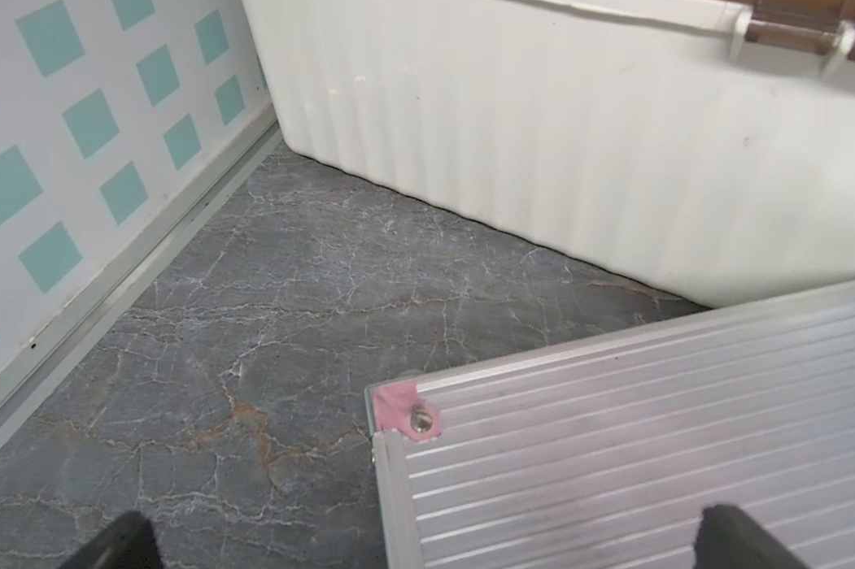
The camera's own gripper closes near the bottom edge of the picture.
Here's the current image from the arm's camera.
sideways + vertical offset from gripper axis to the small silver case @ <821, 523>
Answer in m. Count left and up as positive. -0.095, -0.028
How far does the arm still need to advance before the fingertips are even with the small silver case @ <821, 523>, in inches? 1.0
